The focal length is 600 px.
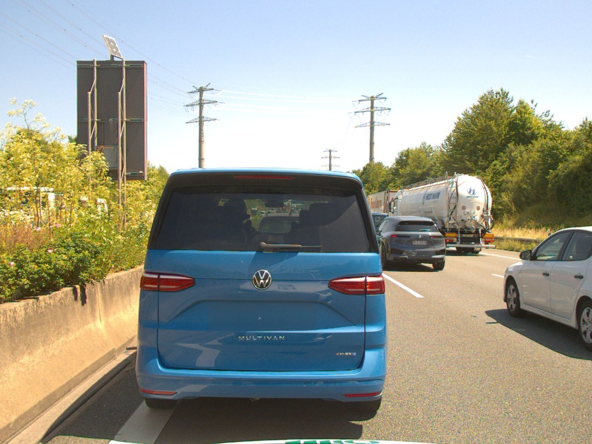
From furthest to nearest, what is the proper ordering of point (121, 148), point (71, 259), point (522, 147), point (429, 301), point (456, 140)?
1. point (456, 140)
2. point (522, 147)
3. point (429, 301)
4. point (121, 148)
5. point (71, 259)

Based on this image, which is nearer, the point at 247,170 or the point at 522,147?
the point at 247,170

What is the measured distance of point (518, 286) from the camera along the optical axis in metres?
9.67

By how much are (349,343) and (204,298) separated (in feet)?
3.39

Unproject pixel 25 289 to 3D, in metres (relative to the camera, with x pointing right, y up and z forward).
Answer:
(-2.31, -0.55, 5.13)

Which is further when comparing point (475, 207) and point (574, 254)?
point (475, 207)

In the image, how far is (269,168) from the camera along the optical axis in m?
4.80

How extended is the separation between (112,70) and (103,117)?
828 millimetres

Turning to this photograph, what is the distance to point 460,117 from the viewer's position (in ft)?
242

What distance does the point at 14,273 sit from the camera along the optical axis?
4.91 metres

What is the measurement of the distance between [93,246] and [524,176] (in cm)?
5232

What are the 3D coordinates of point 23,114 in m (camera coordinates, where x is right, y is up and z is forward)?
(-2.71, 1.02, 5.96)

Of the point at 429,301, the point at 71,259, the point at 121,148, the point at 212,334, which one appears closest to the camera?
the point at 212,334

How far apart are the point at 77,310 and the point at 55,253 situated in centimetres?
62

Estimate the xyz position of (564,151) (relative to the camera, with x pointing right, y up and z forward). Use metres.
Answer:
(21.18, 5.29, 46.96)

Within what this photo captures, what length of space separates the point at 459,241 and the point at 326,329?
85.0 ft

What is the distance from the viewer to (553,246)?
29.1ft

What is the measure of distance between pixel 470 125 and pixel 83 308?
64.8 metres

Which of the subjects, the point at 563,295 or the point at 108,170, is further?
the point at 108,170

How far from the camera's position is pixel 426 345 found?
7.34 meters

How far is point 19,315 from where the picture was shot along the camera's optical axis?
477 centimetres

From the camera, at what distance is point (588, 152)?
135 ft

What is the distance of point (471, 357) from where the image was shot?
6.80 metres
